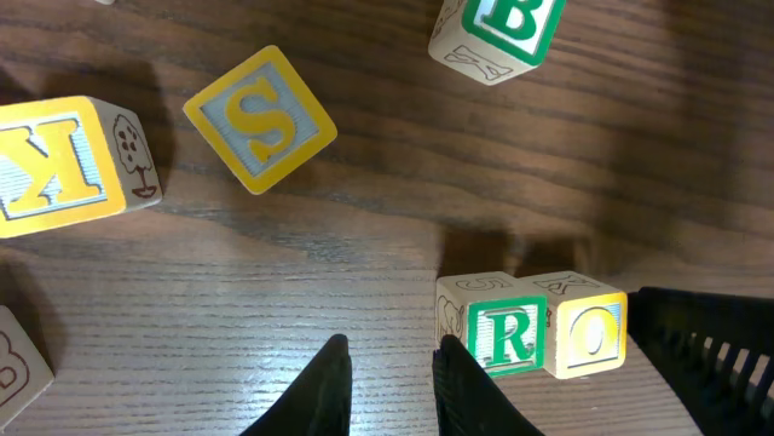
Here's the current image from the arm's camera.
Q1. For someone behind the camera facing the same way, is the yellow cube at column 587, row 304 on their left-hand side?
A1. No

Q2. If the robot shifts sideways to the camera's left, does it go away from or toward the yellow cube at column 587, row 304?
A2. Away from

